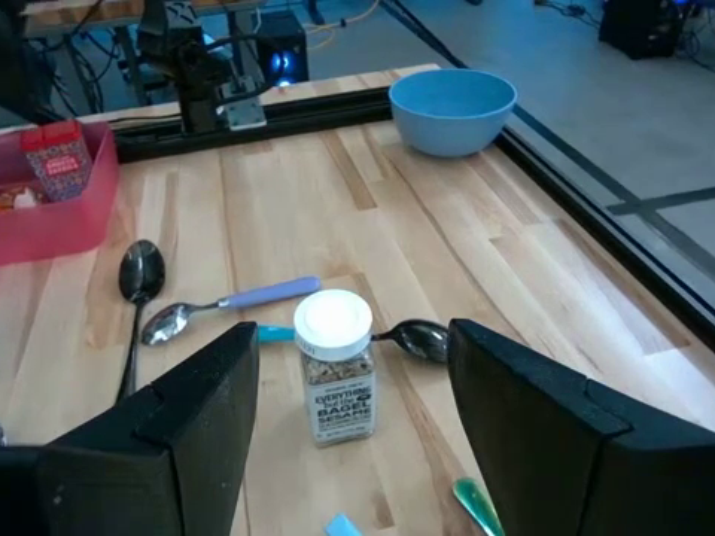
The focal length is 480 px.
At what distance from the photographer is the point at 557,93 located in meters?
2.823

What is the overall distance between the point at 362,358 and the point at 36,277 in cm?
37.8

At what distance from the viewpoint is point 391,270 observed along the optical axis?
466 millimetres

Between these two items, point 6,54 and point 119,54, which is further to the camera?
point 119,54

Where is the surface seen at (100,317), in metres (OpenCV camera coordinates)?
(-0.234, 0.045, 0.423)

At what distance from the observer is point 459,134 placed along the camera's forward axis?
56.2 cm

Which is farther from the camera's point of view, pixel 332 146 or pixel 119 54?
pixel 119 54

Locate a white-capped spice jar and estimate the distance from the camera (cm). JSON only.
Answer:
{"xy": [335, 365], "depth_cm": 27.5}

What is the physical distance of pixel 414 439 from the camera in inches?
13.27

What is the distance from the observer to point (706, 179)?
213.6 centimetres

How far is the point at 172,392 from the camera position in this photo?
0.229ft

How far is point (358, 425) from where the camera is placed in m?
0.321

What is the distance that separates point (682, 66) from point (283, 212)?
3.411 meters

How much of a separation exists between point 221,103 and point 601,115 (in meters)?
2.498

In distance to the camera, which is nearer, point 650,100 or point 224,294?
point 224,294

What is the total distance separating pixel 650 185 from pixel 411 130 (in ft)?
6.319

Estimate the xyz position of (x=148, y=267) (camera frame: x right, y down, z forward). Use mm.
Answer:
(-196, -1, 438)

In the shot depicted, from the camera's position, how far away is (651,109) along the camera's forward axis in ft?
8.644
